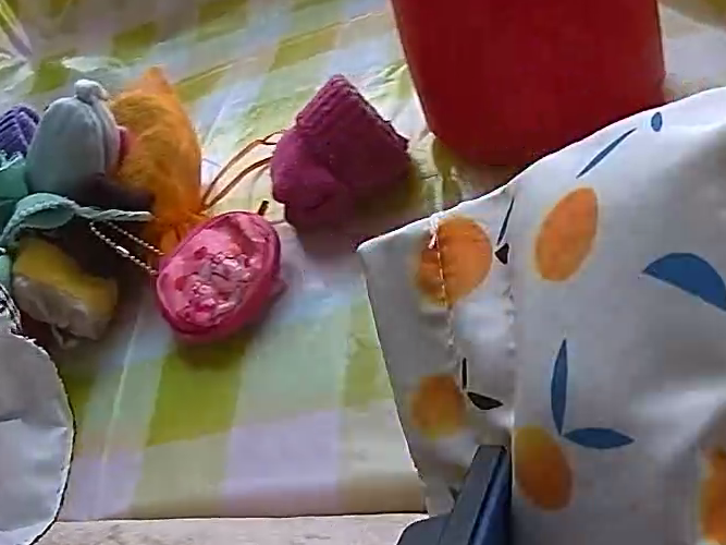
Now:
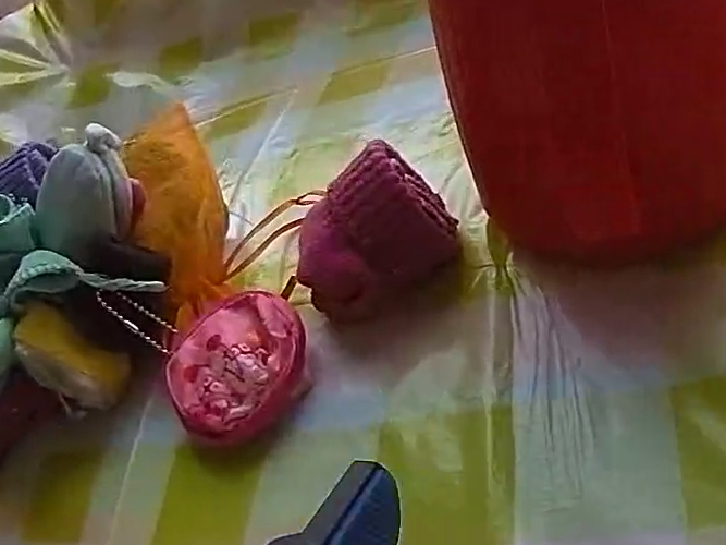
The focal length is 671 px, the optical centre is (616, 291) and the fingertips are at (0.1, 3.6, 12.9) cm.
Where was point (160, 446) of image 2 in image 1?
[150, 356]
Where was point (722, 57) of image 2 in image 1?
out of view
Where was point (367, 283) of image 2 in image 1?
[334, 193]
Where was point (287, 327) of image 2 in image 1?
[265, 235]
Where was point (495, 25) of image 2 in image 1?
out of view
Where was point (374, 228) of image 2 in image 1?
[339, 146]
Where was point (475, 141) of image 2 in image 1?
[423, 73]
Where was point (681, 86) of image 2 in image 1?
[591, 8]
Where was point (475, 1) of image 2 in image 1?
out of view
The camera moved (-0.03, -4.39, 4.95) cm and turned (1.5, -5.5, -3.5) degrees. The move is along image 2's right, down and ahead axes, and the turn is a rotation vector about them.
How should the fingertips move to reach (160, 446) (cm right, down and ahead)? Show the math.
In image 1: (150, 356)
Lens distortion: too large to triangulate
Depth by eye ≈ 25.6 cm
Right of the camera ≈ -21.4 cm
Down from the camera ≈ 7.3 cm
From the fingertips = (right, down, depth) - fingertips = (-21.4, 7.3, 25.6) - (0.1, 3.6, 12.9) = (-21.5, 3.7, 12.7) cm
Between the fingers? no
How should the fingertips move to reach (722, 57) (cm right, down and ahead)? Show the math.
In image 1: out of view, so can't triangulate
Depth by eye ≈ 23.1 cm
Right of the camera ≈ 3.8 cm
Down from the camera ≈ -8.5 cm
From the fingertips = (right, down, depth) - fingertips = (3.8, -8.5, 23.1) - (0.1, 3.6, 12.9) = (3.7, -12.1, 10.2) cm
Between the fingers? no
